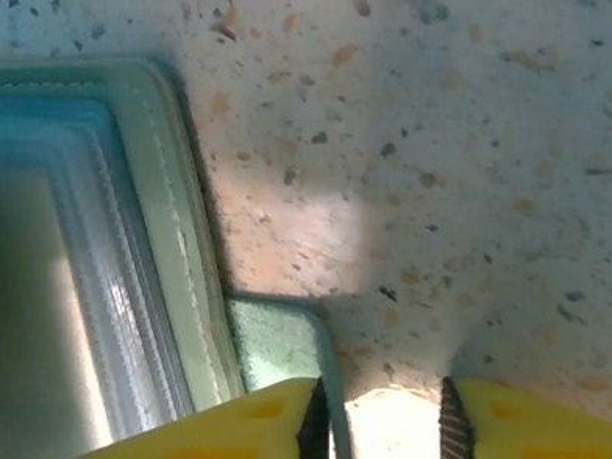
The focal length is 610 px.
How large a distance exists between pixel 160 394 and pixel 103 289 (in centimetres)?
2.1

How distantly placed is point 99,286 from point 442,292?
0.054 meters

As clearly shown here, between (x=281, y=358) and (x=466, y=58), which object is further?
(x=281, y=358)

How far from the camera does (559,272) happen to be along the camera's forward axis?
75 millimetres

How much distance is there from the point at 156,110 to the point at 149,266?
26mm

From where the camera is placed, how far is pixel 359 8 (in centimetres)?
7.2

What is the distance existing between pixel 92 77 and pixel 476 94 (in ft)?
0.190

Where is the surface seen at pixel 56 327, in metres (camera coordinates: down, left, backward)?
(0.016, 0.041, -0.108)

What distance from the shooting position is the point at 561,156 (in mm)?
68

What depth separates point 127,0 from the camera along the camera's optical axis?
88 mm

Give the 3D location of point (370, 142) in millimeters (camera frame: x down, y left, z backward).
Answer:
(-11, -9, -80)

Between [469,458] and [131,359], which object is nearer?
[469,458]

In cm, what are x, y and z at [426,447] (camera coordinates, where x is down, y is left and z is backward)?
(3.5, -2.0, -10.1)

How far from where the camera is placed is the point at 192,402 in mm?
111

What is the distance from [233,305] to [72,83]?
0.142 ft

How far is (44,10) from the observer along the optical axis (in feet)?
0.317

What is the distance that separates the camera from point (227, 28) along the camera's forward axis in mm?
82

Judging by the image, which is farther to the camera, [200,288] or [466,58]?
[200,288]

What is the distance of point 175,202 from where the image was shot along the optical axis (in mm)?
96

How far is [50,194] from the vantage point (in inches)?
3.83

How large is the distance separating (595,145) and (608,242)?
0.041 ft
